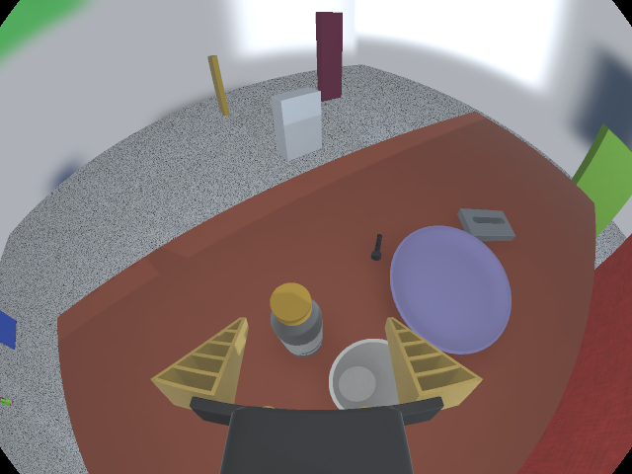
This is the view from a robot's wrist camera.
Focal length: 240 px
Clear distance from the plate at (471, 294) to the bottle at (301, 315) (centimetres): 9.5
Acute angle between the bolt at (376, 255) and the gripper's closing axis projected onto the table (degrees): 73
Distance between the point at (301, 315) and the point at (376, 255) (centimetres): 19.1
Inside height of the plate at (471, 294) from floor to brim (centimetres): 1.5
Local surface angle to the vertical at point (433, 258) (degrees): 90
